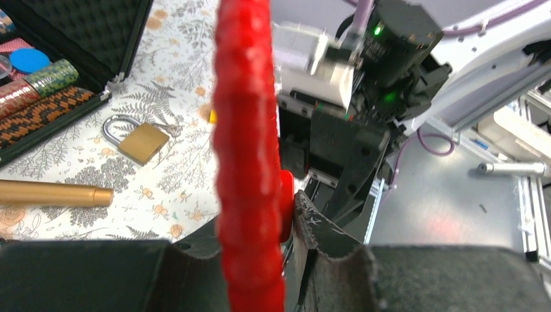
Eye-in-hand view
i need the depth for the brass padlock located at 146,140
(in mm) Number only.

469

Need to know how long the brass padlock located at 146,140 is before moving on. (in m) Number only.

0.104

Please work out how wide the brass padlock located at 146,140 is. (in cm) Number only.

6.2

